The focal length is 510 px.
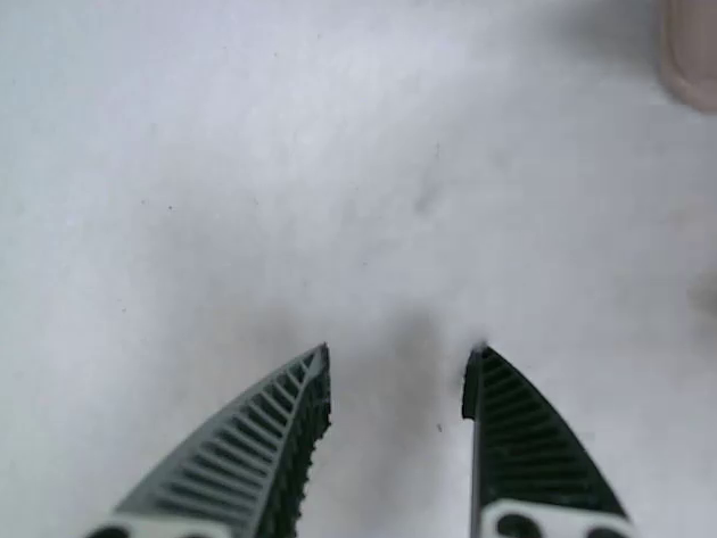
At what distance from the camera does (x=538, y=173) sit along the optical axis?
14.2 centimetres

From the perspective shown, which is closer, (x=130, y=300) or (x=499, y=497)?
(x=499, y=497)

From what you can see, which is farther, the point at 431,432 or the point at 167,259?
the point at 167,259

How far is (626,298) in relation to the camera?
0.422 ft

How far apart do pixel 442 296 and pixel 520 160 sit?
4.4cm

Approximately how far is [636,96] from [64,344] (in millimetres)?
197

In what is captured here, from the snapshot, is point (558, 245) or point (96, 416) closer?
point (558, 245)

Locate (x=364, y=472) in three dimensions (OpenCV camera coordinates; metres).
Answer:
(0.002, 0.055, 0.139)

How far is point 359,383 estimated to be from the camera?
0.475 feet

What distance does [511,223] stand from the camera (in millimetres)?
142

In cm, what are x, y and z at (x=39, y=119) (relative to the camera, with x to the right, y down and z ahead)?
(-13.2, -6.2, 21.2)

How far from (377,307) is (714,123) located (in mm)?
100

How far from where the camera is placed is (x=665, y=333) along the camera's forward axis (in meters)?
0.124

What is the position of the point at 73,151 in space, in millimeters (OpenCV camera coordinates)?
(-111, -46, 202)

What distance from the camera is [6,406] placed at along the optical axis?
18.4cm

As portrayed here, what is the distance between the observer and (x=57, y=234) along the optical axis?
0.638 feet

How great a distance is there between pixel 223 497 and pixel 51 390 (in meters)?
0.128

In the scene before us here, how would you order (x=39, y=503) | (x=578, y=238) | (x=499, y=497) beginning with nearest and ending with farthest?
(x=499, y=497), (x=578, y=238), (x=39, y=503)

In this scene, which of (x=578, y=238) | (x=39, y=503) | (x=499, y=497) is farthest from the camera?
(x=39, y=503)

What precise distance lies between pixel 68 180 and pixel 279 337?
112mm

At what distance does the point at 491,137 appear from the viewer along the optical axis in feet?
0.489

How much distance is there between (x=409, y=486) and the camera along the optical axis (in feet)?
0.440

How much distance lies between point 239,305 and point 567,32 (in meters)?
0.127
